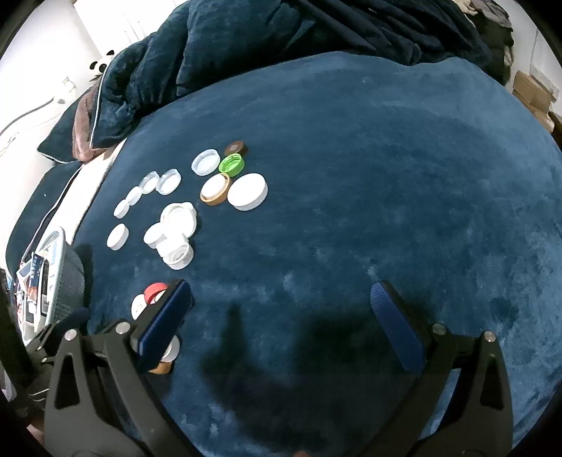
Query: Who is nearer to the camera, the spot at pixel <420, 82> or the spot at pixel <158, 323>?
a. the spot at pixel <420, 82>
b. the spot at pixel <158, 323>
Result: b
Query: Who is nearer to the camera, the spot at pixel <150, 158> or the spot at pixel <249, 71>?
a. the spot at pixel <150, 158>
b. the spot at pixel <249, 71>
Result: a
Query: Who is nearer to the camera, the spot at pixel <100, 230> or the spot at pixel <401, 230>?
a. the spot at pixel <100, 230>
b. the spot at pixel <401, 230>
Result: b
Query: Please tell me the depth of the spot at pixel <118, 286> as seen from the camera.
a. 0.211 m
b. 0.344 m
Result: a
Query: Estimate the distance that separates the spot at pixel <249, 71> and the spot at pixel <118, 286>.
a. 0.566 m
b. 0.984 m
Result: a
